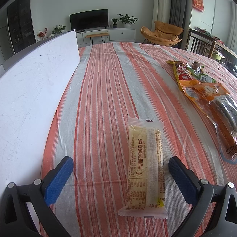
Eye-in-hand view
(1) Judge whether the striped tablecloth seen at column 100, row 91 lies more than 5 inches away from the camera. Yes or no?
Solution: Yes
(2) Checking: how far is the spot at column 107, row 58 from my camera right now (inches)? Leave out the unit.
Solution: 11.3
(3) I'd like the distance from the camera to the spot at column 72, row 37. [inches] Leave out the unit.
Solution: 7.9
(4) Work out how far the spot at column 96, row 91 is from the camera's viewpoint. [inches] Leave out the unit.
Solution: 7.3
(5) Find out if the spot at column 177, row 179 is farther than 1 inch from the camera
Yes or no?
Solution: Yes
